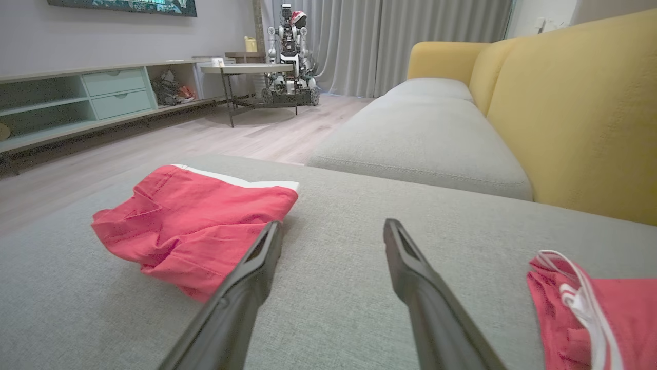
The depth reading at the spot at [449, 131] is 0.77m.
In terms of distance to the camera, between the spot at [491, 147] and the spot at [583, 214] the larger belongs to the spot at [491, 147].
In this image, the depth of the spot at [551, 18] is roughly 1.50m.
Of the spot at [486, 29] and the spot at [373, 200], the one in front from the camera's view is the spot at [373, 200].
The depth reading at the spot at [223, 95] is 2.61m.
